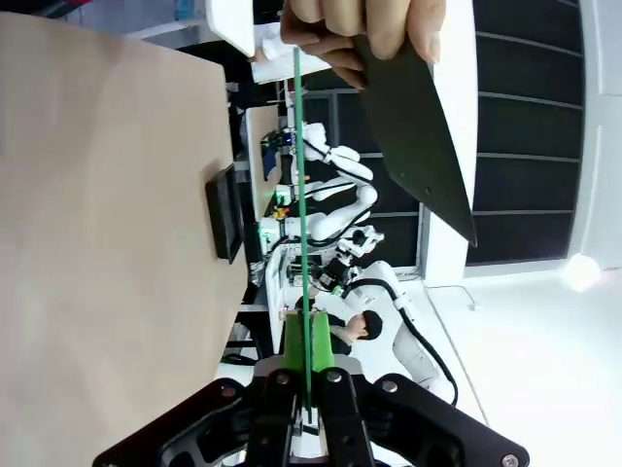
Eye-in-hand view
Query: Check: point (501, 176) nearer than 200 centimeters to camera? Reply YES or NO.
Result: NO
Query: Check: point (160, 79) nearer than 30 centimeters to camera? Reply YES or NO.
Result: NO
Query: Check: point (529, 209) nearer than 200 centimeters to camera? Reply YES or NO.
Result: NO
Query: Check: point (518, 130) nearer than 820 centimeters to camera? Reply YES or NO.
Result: YES
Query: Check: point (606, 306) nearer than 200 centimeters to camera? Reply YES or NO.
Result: NO
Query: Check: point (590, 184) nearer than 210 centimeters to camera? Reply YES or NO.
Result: NO
